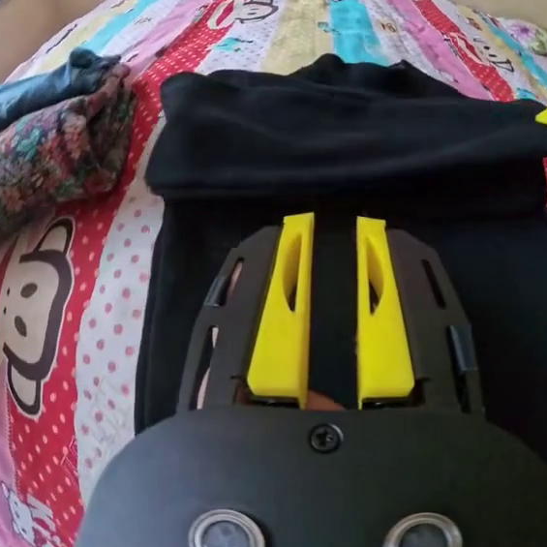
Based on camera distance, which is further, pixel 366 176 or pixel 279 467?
pixel 366 176

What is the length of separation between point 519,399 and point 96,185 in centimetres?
44.9

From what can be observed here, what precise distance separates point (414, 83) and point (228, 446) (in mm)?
440

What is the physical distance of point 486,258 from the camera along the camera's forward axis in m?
0.222

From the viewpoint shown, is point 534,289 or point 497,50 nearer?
point 534,289

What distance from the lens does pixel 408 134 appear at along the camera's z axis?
225 millimetres

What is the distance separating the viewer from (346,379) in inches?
7.77

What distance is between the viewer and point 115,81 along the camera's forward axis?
11.04 inches

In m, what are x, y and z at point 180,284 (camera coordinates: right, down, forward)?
(-0.077, 0.010, 0.224)

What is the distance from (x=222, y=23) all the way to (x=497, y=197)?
2.208 feet

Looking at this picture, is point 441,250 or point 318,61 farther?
point 318,61

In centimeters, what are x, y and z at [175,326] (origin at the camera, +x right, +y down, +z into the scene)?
(-7.8, 4.3, 21.4)

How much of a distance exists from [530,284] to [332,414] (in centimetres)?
29.8

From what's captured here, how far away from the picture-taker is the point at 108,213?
0.267m

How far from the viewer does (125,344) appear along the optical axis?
0.220m

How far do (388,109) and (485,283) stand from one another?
8.40 inches

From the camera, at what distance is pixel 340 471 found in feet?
0.152

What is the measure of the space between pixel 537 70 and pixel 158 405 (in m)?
1.160

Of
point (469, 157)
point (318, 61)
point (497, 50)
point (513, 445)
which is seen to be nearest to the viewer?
point (513, 445)

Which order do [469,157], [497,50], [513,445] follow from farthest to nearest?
[497,50], [469,157], [513,445]

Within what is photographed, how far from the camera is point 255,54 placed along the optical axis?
1.239 ft

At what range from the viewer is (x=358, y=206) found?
0.242 metres

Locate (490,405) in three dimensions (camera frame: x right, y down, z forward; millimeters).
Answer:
(178, 126, 175)
